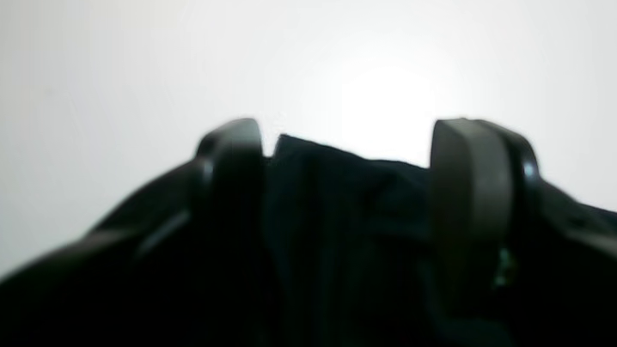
> I want to know how far the spot at pixel (290, 99) is from the camera. I need it in m.
0.201
> Tell me the distance between the spot at pixel (290, 99) and the spot at pixel (317, 35). I need it in m.
0.034
> Are the camera and the spot at pixel (122, 172) separated by more than 0.27 m? Write 1 for yes and 0 for no.
0
> In this image, is the spot at pixel (317, 35) over 0.1 m away from the camera? Write 1 for yes and 0 for no.
1
> Tell me the distance from the camera to the spot at pixel (546, 26). I need it in m.
0.204
